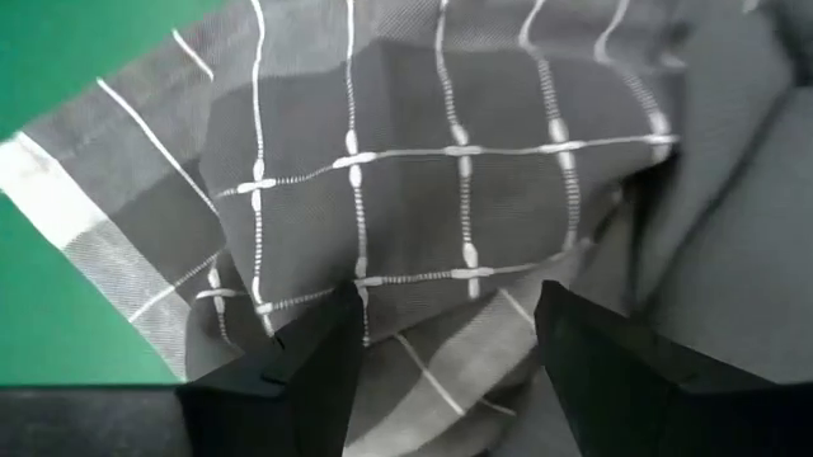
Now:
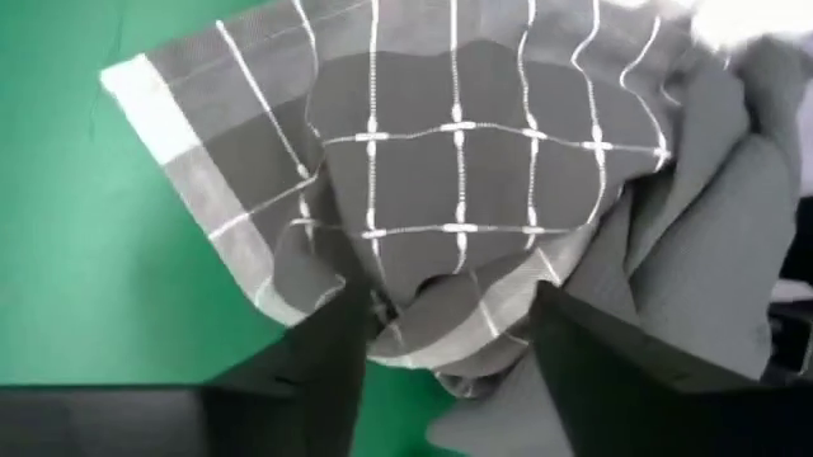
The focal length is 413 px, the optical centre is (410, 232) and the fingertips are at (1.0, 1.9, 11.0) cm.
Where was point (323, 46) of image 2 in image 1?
[216, 81]
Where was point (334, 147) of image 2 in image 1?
[222, 203]
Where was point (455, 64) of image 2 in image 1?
[349, 77]
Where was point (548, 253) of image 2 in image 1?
[516, 295]
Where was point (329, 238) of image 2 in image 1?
[240, 309]
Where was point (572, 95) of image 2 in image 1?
[517, 88]
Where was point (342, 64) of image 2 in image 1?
[226, 101]
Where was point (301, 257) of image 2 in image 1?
[207, 337]
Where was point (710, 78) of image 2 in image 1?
[722, 23]
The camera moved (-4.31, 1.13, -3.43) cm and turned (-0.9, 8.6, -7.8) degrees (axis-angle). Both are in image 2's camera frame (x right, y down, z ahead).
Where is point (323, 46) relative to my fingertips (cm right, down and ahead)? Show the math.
Same point in image 1: (216, 81)
Lens distortion: small
With the camera's turn undone = (216, 81) rotated by (0.9, -8.6, 7.8) degrees = (158, 29)
Shift in x = 158 − 323 = -165 px
Pixels from centre = 158 − 410 = -252 px
Depth = (focal length × move right − pixels from centre × move ahead) / shift = (413 × (-4.31) − (-252) × (-3.43)) / (-165) = (-1780.03 − 864.36) / (-165) = -2644.39 / (-165) = 16.0 cm
Right of the camera = (x − centre x) × depth / focal length = (323 − 410) × 16.0 / 413 = -3.4 cm
Down from the camera = (y − centre y) × depth / focal length = (46 − 232) × 16.0 / 413 = -7.2 cm
Offset = (right, down, depth) − fingertips = (-3.4, -7.2, 16.0) − (1.0, 1.9, 11.0) = (-4.4, -9.1, 5.0) cm
Between the fingers? no
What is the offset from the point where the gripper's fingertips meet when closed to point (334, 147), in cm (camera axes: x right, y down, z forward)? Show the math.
Same point in image 1: (222, 203)
Lens distortion: small
With the camera's turn undone = (222, 203) rotated by (0.9, -8.6, 7.8) degrees = (148, 162)
Shift in x = 148 − 334 = -186 px
Pixels from centre = 148 − 410 = -262 px
Depth = (focal length × move right − pixels from centre × move ahead) / shift = (413 × (-4.31) − (-262) × (-3.43)) / (-186) = (-1780.03 − 898.66) / (-186) = -2678.69 / (-186) = 14.4 cm
Right of the camera = (x − centre x) × depth / focal length = (334 − 410) × 14.4 / 413 = -2.6 cm
Down from the camera = (y − centre y) × depth / focal length = (147 − 232) × 14.4 / 413 = -3.0 cm
Offset = (right, down, depth) − fingertips = (-2.6, -3.0, 14.4) − (1.0, 1.9, 11.0) = (-3.6, -4.9, 3.4) cm
Between the fingers? no
